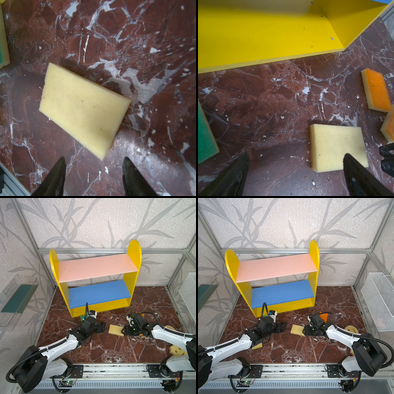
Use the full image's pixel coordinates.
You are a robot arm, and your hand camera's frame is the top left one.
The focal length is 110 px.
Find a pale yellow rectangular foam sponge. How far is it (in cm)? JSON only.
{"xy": [84, 108], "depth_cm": 13.2}
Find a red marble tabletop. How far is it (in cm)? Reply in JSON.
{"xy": [177, 85], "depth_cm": 10.1}
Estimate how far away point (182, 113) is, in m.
0.101
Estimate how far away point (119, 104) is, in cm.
10.9
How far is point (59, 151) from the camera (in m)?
0.187
